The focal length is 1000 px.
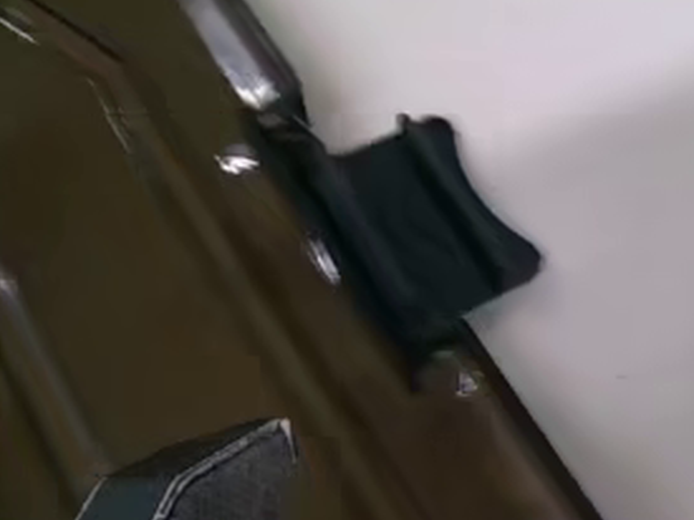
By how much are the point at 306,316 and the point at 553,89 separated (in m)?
0.060

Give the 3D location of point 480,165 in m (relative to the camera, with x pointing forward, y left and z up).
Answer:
(0.167, -0.022, 0.016)

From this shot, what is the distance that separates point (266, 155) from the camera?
0.168m

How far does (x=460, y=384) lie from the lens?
145 millimetres

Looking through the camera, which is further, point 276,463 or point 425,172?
point 425,172

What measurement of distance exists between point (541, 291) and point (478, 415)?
0.079 feet

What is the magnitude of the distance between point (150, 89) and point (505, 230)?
66 millimetres

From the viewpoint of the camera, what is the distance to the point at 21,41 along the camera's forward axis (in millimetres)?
190

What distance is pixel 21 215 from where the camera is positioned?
0.172 metres

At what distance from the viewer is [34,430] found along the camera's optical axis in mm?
154

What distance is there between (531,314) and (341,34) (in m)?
0.064

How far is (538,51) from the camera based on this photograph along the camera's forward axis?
7.00 inches

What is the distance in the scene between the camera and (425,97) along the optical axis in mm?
175

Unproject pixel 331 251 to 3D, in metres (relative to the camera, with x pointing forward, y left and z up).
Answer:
(0.159, 0.002, 0.001)

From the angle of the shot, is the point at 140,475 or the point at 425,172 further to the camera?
the point at 425,172

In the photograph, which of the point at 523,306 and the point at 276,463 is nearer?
the point at 276,463

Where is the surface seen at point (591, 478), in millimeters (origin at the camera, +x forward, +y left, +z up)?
(137, -35, -31)

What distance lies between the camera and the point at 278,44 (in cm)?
18.4

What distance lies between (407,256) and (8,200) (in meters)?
0.067

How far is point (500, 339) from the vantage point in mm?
151

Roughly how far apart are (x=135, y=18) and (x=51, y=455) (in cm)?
8.0
